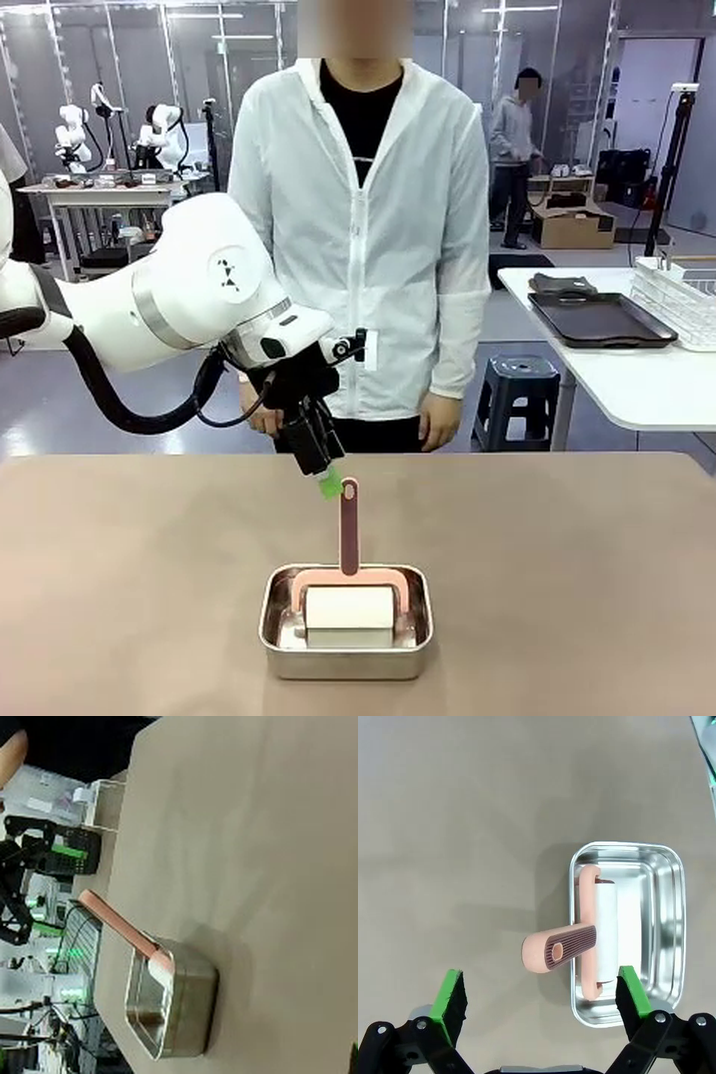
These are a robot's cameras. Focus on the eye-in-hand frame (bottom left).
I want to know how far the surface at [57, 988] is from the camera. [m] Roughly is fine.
2.25
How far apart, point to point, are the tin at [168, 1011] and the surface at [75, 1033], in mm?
1777
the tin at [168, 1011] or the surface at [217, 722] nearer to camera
tin at [168, 1011]
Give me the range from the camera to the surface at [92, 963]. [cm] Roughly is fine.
225
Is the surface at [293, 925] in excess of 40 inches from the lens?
No
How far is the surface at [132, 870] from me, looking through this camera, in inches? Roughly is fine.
43
